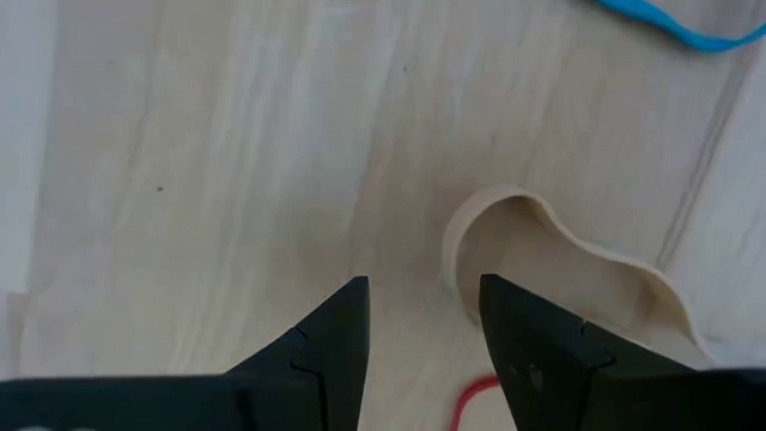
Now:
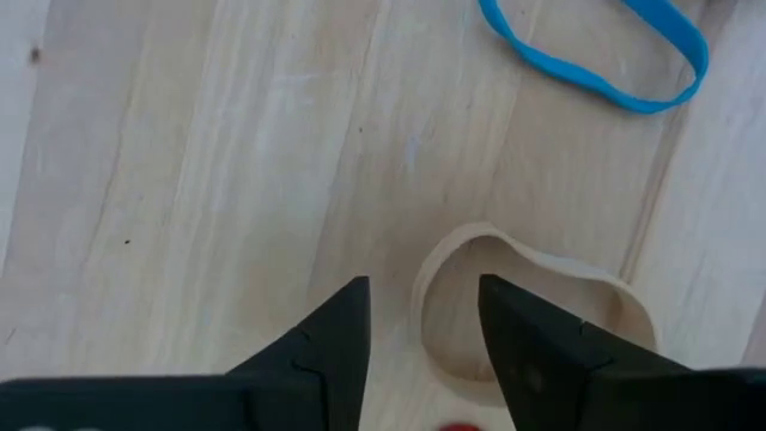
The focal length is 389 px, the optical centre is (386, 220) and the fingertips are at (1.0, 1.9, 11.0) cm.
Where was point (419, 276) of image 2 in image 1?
[447, 232]
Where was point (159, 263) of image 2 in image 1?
[193, 212]
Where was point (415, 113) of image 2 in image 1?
[463, 51]
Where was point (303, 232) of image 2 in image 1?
[341, 179]
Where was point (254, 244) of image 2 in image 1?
[290, 192]
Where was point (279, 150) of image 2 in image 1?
[317, 90]
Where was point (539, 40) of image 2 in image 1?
out of view
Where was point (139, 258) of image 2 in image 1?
[172, 205]
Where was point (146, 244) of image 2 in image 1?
[179, 192]
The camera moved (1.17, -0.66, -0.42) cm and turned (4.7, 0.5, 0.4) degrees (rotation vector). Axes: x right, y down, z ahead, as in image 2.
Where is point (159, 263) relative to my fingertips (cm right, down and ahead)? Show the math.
In image 1: (193, 212)
Lens distortion: small
Corrected for the turn = (193, 212) rotated by (-4.7, -0.5, -0.4) degrees = (188, 245)
Disparity in x = 188 - 159 = 29 px
Pixels from centre = 188 - 386 = -198 px
Depth = (focal length * move right - pixels from centre * move ahead) / disparity = (389 * 1.17 - (-198) * (-0.42)) / 29 = (455.13 - 83.16) / 29 = 371.97 / 29 = 12.8 cm
Right of the camera = (x - centre x) * depth / focal length = (159 - 386) * 12.8 / 389 = -7.5 cm
Down from the camera = (y - centre y) * depth / focal length = (263 - 220) * 12.8 / 389 = 1.4 cm
Offset = (right, down, depth) - fingertips = (-7.5, 1.4, 12.8) - (1.0, 1.9, 11.0) = (-8.5, -0.5, 1.8) cm
Between the fingers? no
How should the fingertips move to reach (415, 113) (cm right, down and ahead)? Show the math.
In image 1: (463, 51)
Lens distortion: small
Corrected for the turn = (463, 51) rotated by (-4.7, -0.5, -0.4) degrees = (456, 87)
Disparity in x = 456 - 415 = 41 px
Pixels from centre = 456 - 386 = 70 px
Depth = (focal length * move right - pixels from centre * move ahead) / disparity = (389 * 1.17 - 70 * (-0.42)) / 41 = (455.13 - (-29.4)) / 41 = 484.53 / 41 = 11.8 cm
Right of the camera = (x - centre x) * depth / focal length = (415 - 386) * 11.8 / 389 = 0.9 cm
Down from the camera = (y - centre y) * depth / focal length = (113 - 220) * 11.8 / 389 = -3.2 cm
Offset = (right, down, depth) - fingertips = (0.9, -3.2, 11.8) - (1.0, 1.9, 11.0) = (-0.1, -5.1, 0.8) cm
Between the fingers? no
